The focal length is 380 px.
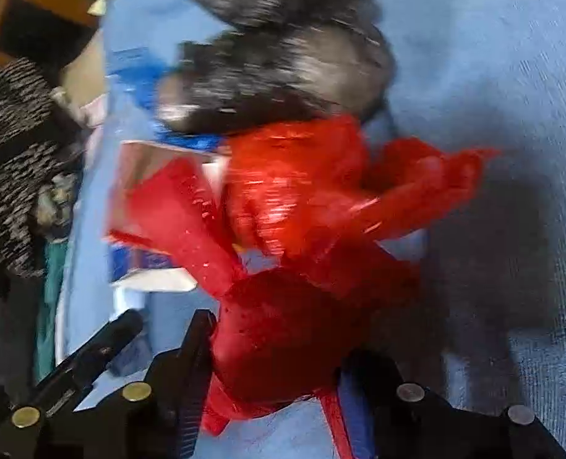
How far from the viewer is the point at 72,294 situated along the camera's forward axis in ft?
1.570

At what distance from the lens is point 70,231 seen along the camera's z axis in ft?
1.947

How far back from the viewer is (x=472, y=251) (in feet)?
0.407

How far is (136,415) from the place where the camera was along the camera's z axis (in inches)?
2.73

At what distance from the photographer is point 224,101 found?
128 mm

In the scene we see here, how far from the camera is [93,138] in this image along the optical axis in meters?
0.687

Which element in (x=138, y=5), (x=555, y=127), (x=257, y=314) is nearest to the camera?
(x=257, y=314)

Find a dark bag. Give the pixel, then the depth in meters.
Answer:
(274, 44), 0.125 meters

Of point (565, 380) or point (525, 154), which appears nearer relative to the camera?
point (565, 380)

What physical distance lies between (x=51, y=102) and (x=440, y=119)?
89.6 centimetres

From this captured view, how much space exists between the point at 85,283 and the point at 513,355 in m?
0.478

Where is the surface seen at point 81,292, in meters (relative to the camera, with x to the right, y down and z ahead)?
(-0.264, 0.085, 0.447)

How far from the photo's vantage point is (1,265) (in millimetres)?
535

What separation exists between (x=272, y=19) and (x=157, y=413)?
0.131 meters

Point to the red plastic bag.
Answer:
(305, 204)

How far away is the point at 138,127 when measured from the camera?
45.6 centimetres

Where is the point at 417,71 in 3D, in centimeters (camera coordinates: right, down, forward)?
(6.5, -7.5, 16.1)

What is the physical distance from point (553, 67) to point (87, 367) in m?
0.276

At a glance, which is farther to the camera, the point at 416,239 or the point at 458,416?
the point at 416,239
